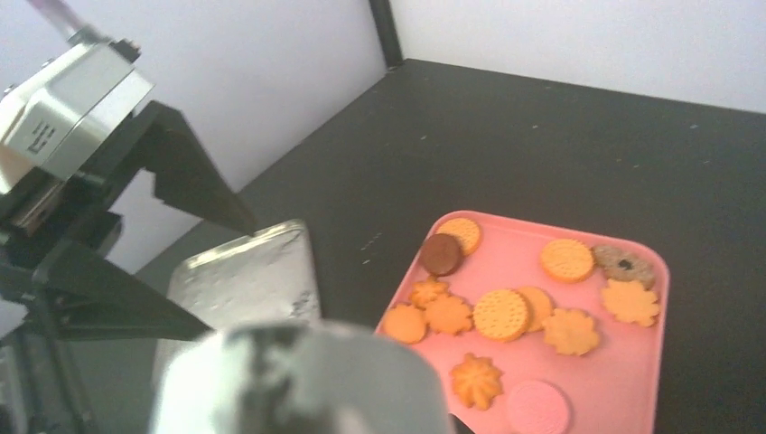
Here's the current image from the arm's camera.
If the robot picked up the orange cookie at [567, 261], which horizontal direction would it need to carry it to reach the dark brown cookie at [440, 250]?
left

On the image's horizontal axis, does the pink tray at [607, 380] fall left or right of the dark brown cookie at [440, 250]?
right

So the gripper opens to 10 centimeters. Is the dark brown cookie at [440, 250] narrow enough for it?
yes

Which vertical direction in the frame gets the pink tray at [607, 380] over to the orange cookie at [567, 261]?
up

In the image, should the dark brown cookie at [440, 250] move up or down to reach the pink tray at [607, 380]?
down

